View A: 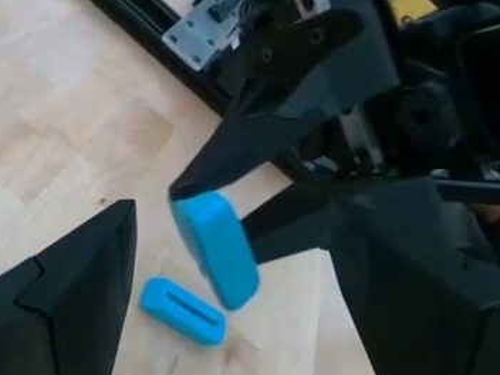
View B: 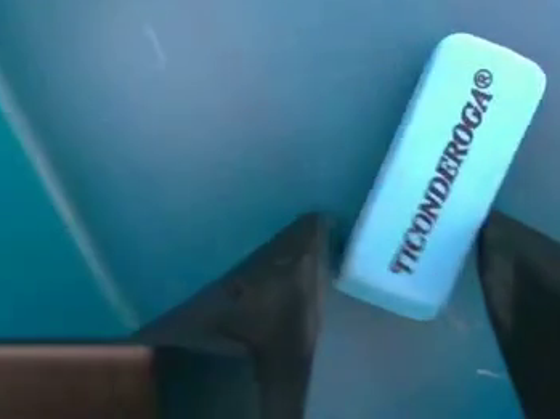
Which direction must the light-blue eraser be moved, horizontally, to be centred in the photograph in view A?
right
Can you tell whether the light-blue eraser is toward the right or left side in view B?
right
